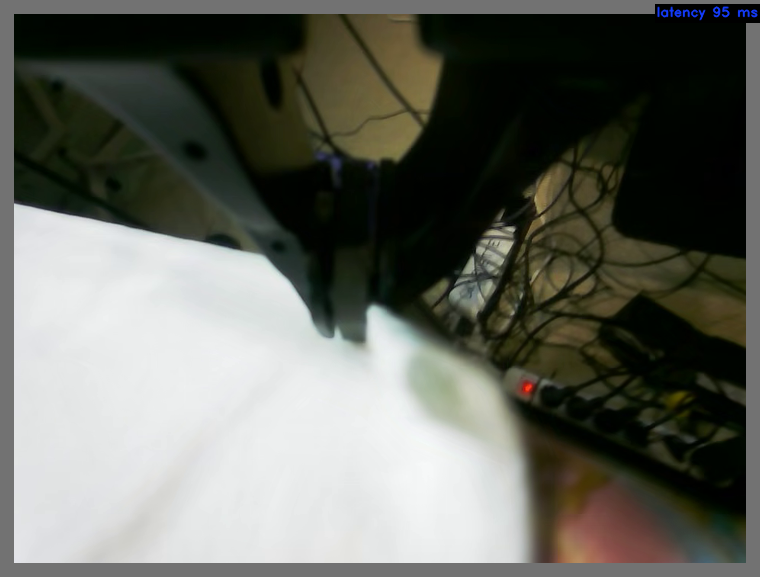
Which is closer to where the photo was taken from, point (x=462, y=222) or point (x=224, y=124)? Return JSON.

{"value": "point (x=224, y=124)"}

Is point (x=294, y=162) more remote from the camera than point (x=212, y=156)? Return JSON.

{"value": true}

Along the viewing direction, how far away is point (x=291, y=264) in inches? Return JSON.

{"value_in": 3.6}

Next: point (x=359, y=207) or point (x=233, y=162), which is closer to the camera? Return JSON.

{"value": "point (x=233, y=162)"}

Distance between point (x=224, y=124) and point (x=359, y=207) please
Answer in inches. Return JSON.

{"value_in": 1.7}

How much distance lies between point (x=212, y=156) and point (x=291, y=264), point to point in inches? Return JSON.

{"value_in": 1.3}

